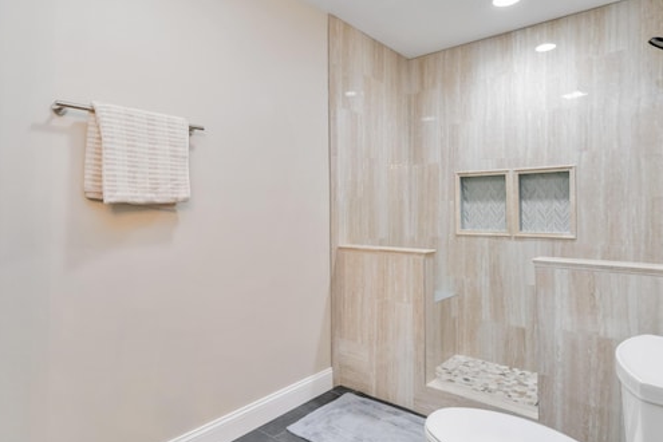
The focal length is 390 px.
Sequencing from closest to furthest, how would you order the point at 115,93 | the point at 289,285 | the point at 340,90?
the point at 115,93
the point at 289,285
the point at 340,90

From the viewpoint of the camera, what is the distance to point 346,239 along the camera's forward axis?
2.79 m

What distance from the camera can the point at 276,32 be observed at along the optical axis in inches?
92.2

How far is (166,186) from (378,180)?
1.78 meters

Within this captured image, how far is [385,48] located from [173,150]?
2156 millimetres

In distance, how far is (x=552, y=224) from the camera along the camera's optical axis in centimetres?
288

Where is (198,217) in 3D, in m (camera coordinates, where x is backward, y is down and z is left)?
(-1.90, -0.01, 0.66)

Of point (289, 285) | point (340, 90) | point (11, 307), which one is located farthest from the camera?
point (340, 90)

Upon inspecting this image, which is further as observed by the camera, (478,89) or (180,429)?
(478,89)

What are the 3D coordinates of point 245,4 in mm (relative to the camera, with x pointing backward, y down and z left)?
(-2171, -1165, 471)

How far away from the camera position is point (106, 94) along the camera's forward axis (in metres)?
1.59

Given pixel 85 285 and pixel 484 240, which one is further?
pixel 484 240

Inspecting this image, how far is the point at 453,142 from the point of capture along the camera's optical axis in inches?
129

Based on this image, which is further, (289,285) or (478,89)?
(478,89)

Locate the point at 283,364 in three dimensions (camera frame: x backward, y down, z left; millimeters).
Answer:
(-2309, 865, 294)

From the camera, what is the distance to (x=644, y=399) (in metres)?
0.97

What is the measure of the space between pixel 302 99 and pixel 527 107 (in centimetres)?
164

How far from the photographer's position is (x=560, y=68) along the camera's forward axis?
2.82 m

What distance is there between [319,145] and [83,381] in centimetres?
184

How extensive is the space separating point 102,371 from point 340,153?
1.93 metres

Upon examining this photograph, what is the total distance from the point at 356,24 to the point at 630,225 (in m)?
2.22

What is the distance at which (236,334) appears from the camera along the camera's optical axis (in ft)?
6.74

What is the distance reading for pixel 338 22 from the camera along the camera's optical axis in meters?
2.80
